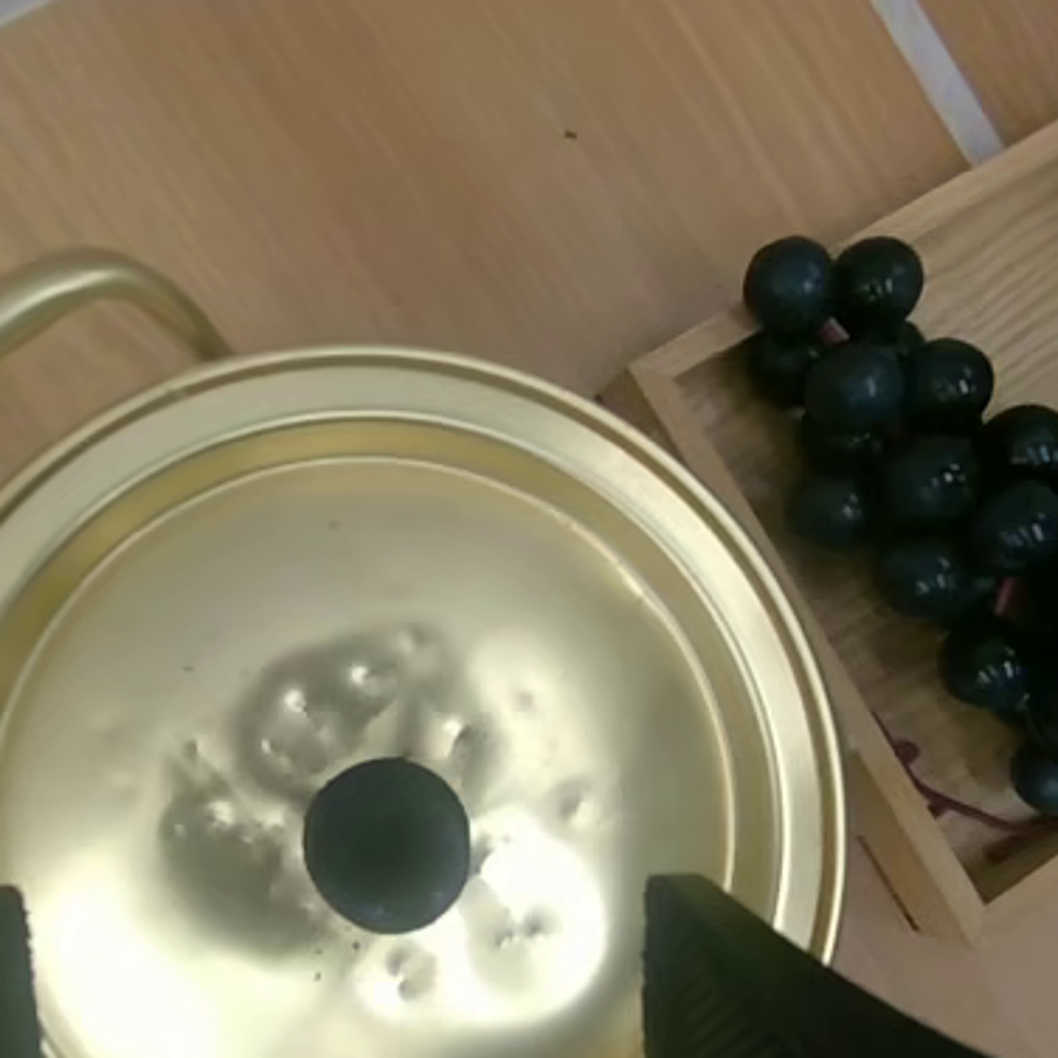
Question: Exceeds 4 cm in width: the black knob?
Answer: No

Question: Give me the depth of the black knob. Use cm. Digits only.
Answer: 16.3

